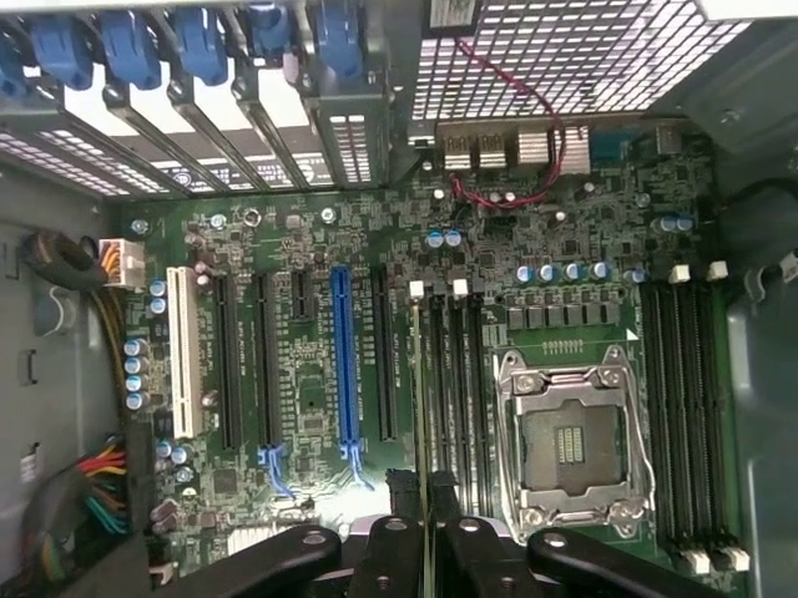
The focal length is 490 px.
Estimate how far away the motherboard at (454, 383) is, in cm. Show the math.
Actual span: about 31.5 cm
Opposite edges: (130, 411), (722, 361)
Apparent span = sqrt((722 - 130)^2 + (411 - 361)^2) = 594 px
Distance = focal length * actual span / apparent span = 490 * 31.5 / 594 = 26.0 cm
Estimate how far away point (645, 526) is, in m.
0.259
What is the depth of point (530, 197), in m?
0.264
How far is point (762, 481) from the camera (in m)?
0.248
